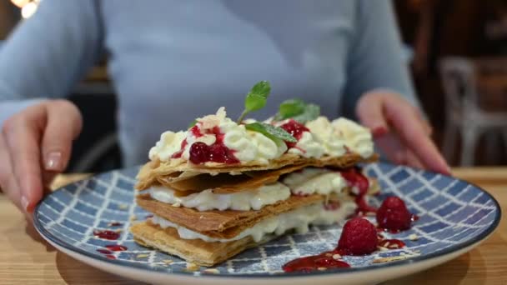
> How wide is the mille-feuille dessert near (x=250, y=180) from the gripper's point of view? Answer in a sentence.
The physical width of the mille-feuille dessert near (x=250, y=180) comes out to 75 millimetres.
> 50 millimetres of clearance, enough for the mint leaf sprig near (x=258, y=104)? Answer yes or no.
yes
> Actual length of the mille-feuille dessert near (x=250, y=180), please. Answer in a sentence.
End to end, the mille-feuille dessert near (x=250, y=180) spans about 137 millimetres.
